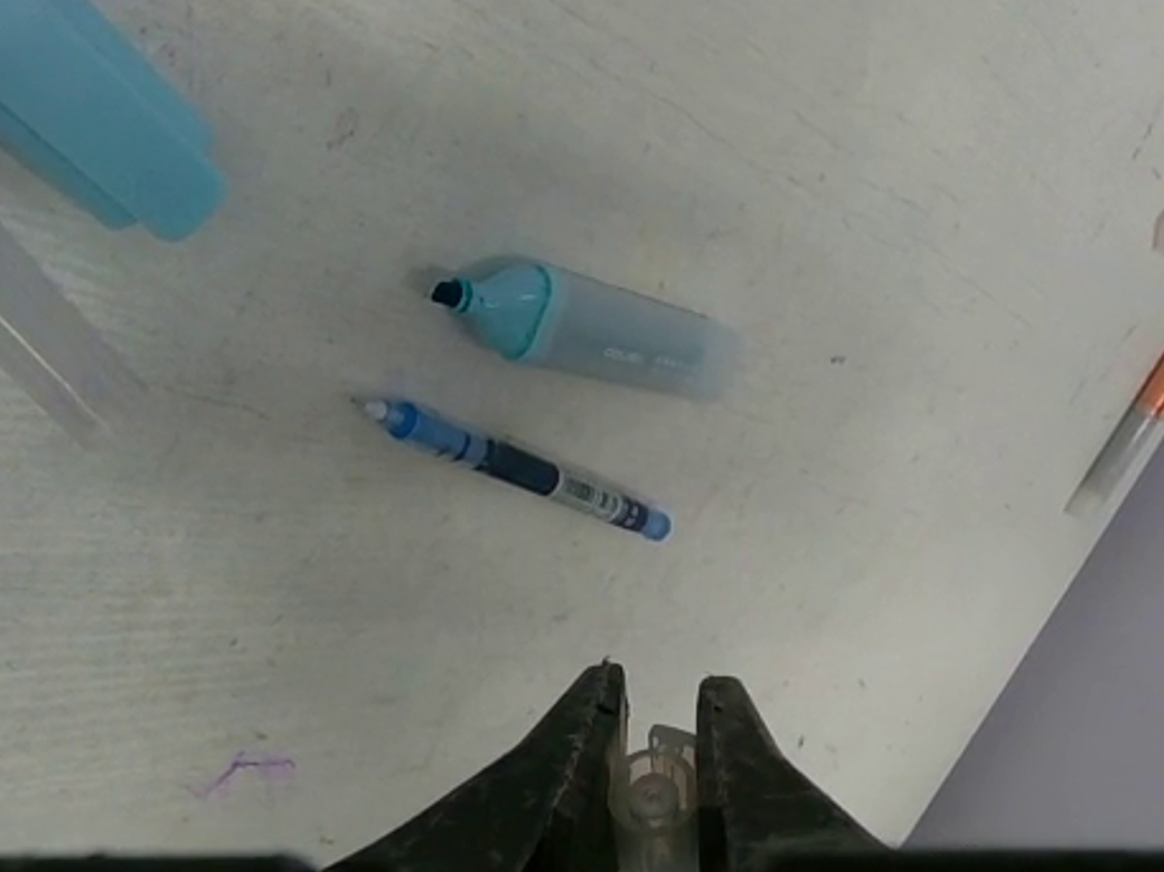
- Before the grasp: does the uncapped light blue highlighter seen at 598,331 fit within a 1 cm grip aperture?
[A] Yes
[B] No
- B
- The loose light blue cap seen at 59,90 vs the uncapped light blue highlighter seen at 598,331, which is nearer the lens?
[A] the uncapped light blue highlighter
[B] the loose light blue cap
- B
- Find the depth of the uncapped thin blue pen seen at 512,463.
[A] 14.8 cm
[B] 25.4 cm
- B
